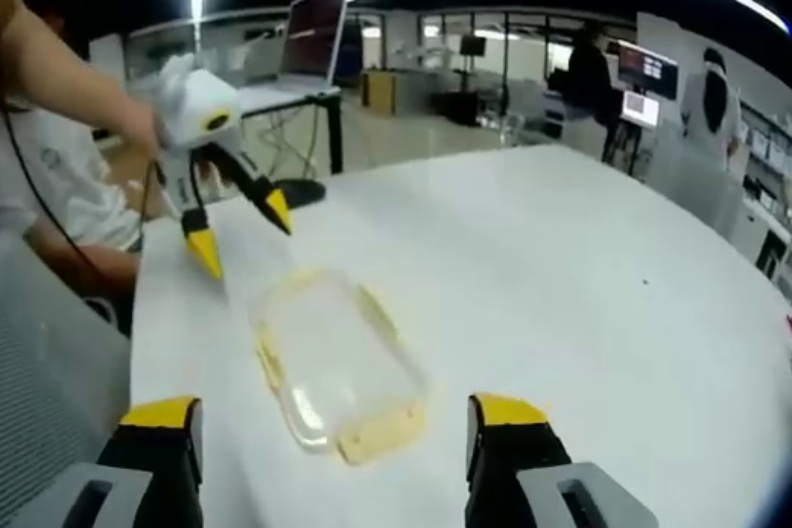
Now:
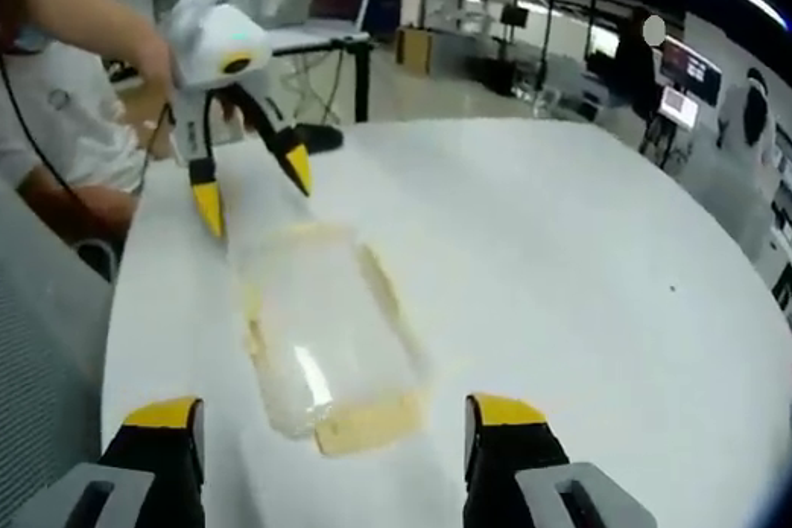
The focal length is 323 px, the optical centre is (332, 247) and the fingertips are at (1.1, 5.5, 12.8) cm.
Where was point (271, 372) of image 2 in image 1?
[289, 399]
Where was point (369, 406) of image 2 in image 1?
[379, 419]
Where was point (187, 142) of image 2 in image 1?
[179, 196]
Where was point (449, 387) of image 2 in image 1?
[447, 397]
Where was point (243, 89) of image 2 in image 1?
[219, 146]
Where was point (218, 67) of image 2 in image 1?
[201, 126]
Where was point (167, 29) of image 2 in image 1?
[156, 95]
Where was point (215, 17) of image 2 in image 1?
[194, 81]
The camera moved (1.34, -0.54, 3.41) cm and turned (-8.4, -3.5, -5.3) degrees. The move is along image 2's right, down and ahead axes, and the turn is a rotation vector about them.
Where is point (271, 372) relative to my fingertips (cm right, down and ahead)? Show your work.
Same point in image 1: (289, 399)
Lens distortion: too large to triangulate
Estimated depth ≈ 20.0 cm
Right of the camera ≈ -4.0 cm
Down from the camera ≈ 8.3 cm
From the fingertips = (right, down, depth) - fingertips = (-4.0, 8.3, 20.0) - (1.1, 5.5, 12.8) = (-5.1, 2.8, 7.2) cm
Would closing now pinch that exact spot? no
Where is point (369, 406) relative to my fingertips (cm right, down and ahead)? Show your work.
Same point in image 1: (379, 419)
Lens distortion: too large to triangulate
Estimated depth ≈ 18.2 cm
Right of the camera ≈ 2.3 cm
Down from the camera ≈ 9.9 cm
From the fingertips = (right, down, depth) - fingertips = (2.3, 9.9, 18.2) - (1.1, 5.5, 12.8) = (1.2, 4.4, 5.4) cm
Would closing now pinch that exact spot? no
